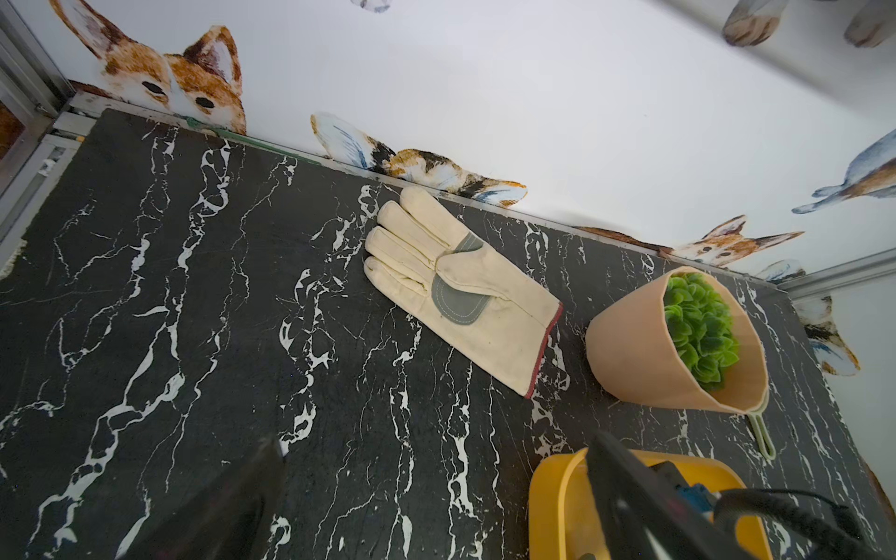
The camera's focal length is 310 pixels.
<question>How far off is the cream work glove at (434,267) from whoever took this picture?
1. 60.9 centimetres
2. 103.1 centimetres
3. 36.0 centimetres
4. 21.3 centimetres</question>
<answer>3</answer>
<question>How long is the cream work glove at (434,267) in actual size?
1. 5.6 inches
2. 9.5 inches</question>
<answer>2</answer>
